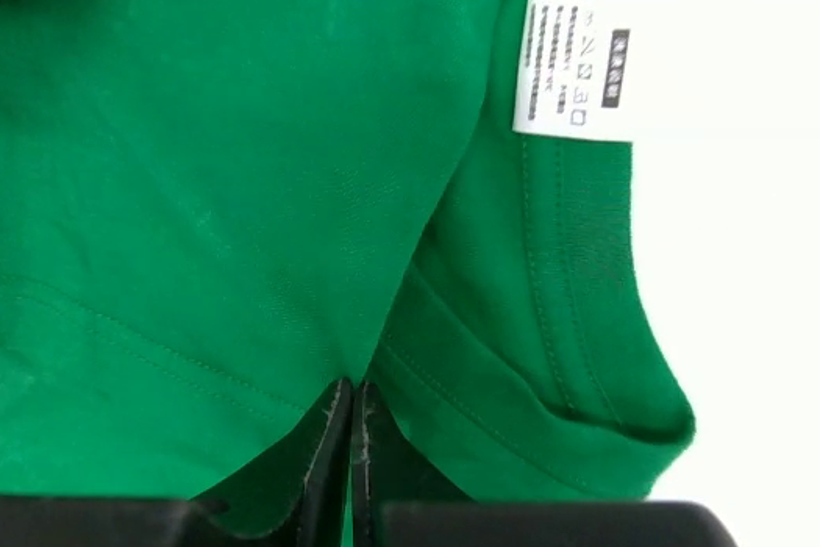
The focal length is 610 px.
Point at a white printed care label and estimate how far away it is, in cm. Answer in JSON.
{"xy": [580, 63], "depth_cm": 13.8}
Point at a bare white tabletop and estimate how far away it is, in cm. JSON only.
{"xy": [769, 225], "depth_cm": 14.4}
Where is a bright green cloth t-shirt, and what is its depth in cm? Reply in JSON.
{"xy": [160, 211], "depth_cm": 17.5}
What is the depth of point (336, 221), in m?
0.16
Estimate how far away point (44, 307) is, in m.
0.19
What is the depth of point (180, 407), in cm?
19.1
